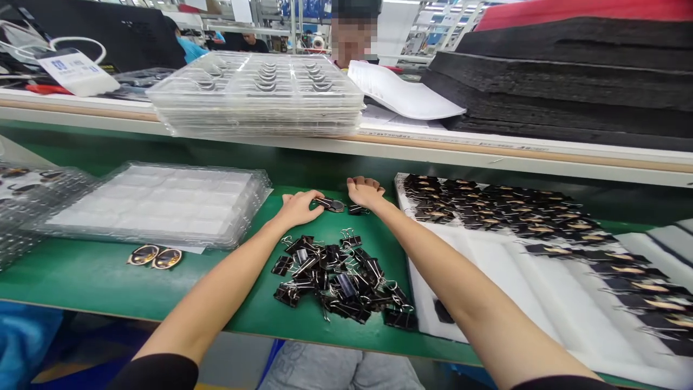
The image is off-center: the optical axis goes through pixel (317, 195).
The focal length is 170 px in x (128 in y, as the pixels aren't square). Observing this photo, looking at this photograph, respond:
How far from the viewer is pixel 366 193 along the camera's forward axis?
0.400 m

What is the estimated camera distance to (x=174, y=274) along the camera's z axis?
309mm

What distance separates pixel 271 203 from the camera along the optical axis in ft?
1.459

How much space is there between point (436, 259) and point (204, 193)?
47.2cm

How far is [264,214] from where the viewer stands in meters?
0.421

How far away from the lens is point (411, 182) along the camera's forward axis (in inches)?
18.16

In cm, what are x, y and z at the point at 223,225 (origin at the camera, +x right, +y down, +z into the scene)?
(-18.6, 7.9, 33.6)

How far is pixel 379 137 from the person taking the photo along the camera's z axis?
10.30 inches

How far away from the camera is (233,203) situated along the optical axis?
14.81 inches

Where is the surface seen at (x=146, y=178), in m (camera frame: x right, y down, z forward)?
(-0.411, -0.056, 0.410)

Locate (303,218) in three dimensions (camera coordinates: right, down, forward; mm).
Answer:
(-31, 66, 374)

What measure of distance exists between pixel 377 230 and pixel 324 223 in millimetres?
133

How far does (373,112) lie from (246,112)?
0.807 feet

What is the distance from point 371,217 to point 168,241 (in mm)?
440

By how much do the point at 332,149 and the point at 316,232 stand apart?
0.237 metres

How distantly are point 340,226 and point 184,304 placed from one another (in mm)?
309

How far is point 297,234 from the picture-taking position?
1.238 ft

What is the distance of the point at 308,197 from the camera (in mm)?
389
